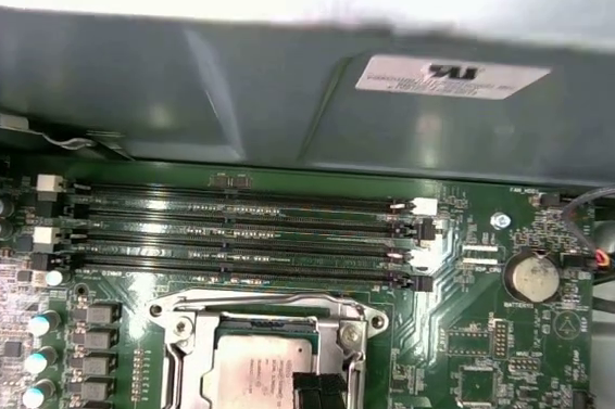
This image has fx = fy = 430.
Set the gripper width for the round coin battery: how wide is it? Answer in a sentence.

That'd be about 0.9 inches.

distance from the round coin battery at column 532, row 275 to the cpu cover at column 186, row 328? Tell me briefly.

roughly 5.8 inches

